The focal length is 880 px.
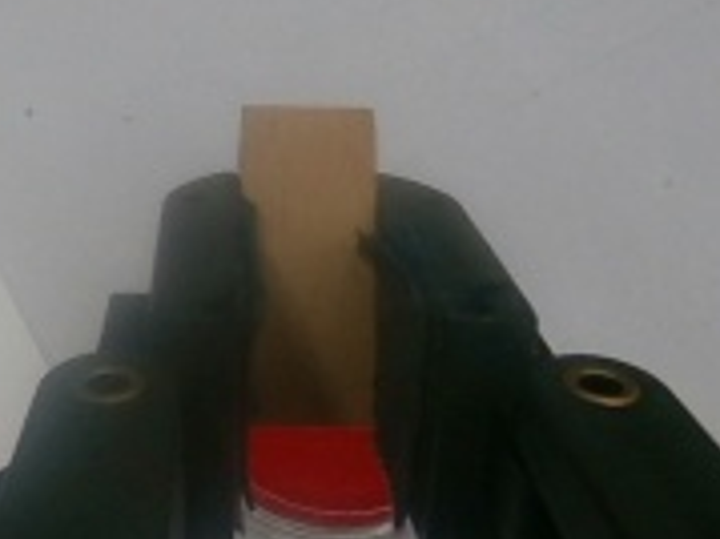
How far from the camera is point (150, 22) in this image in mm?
293

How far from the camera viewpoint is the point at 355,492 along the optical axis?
0.680 ft

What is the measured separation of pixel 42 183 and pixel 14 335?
0.051 metres

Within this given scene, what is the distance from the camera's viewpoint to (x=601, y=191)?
0.298 metres

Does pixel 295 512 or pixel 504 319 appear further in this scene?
pixel 295 512

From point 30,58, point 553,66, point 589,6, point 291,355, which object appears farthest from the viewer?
point 589,6

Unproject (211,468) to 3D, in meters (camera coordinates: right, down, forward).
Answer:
(-0.014, 0.018, 0.080)

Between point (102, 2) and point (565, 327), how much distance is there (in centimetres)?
18.7

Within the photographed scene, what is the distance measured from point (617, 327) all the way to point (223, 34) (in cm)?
15.9

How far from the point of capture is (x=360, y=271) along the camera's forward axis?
0.099 m

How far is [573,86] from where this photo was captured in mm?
322

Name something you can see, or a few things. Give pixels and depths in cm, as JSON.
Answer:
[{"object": "flat brown wooden stick", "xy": [307, 227], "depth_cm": 9.9}]

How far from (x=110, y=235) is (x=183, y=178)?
0.030 metres

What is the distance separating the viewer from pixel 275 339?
9.8 centimetres

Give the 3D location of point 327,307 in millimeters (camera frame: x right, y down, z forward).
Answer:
(-4, 4, 99)

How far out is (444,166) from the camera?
28.7 cm

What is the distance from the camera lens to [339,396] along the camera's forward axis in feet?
0.323

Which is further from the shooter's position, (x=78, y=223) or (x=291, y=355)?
(x=78, y=223)
